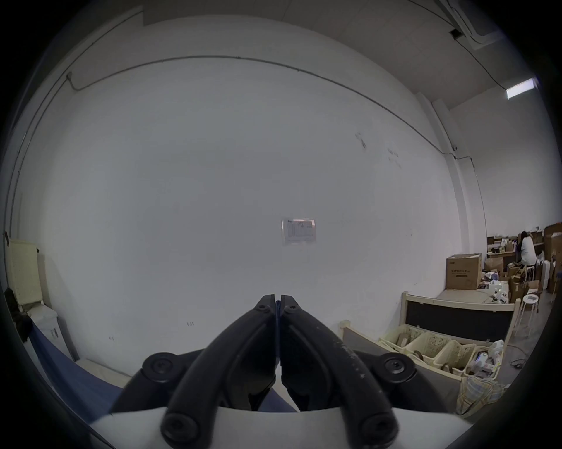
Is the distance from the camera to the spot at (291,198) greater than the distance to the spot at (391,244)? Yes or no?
No.
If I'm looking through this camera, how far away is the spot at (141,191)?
About 72.9 centimetres.
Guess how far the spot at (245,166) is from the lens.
About 94.8 centimetres.
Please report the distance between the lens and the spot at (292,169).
About 104.6 centimetres.
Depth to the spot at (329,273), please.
About 102.8 centimetres.
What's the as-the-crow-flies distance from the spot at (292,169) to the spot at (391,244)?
About 106.9 centimetres.
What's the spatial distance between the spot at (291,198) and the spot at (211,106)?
About 88.9 centimetres.
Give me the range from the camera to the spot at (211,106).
About 91.9 centimetres.
